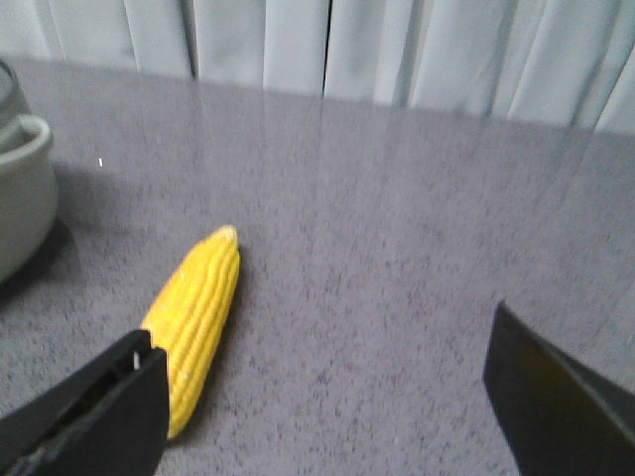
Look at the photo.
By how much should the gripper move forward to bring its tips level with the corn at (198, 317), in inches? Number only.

6.9

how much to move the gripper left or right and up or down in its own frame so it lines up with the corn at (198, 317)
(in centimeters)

left: 7.8, down: 9.4

